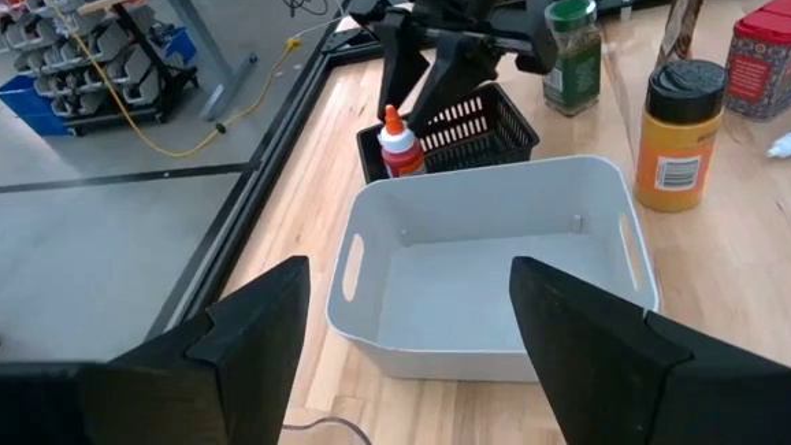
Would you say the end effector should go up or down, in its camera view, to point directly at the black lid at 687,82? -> Up.
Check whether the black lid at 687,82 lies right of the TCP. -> Yes.
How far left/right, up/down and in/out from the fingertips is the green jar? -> Right by 186 millimetres, up by 18 millimetres, forward by 356 millimetres.
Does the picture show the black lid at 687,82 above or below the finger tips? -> Above.
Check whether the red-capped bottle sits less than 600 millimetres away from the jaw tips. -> Yes.
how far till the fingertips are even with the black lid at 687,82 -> 200 millimetres.
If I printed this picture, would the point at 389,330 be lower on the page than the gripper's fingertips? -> Yes.
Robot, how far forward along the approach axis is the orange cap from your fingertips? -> 266 millimetres.
